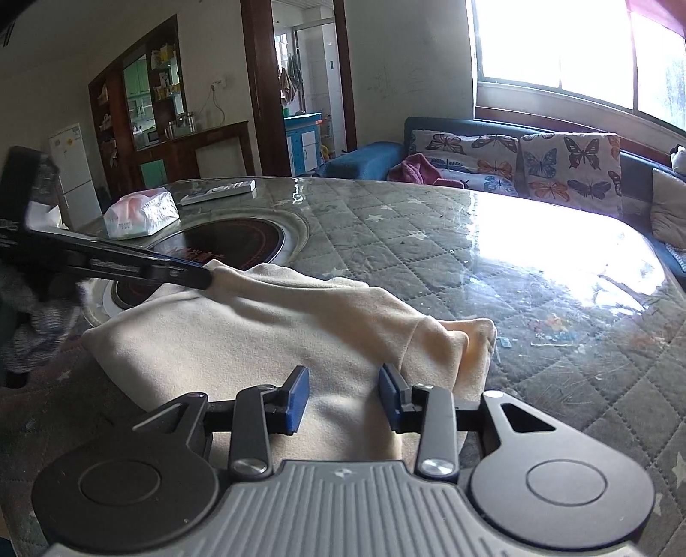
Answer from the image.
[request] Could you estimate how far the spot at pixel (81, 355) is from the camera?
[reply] 22 cm.
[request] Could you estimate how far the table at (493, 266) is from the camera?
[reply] 28 cm.
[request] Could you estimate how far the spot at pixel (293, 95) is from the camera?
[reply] 340 cm.
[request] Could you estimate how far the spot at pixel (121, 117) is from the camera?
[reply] 312 cm.
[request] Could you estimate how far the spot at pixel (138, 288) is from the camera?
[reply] 32 cm.
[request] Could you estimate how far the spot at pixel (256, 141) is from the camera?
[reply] 235 cm.
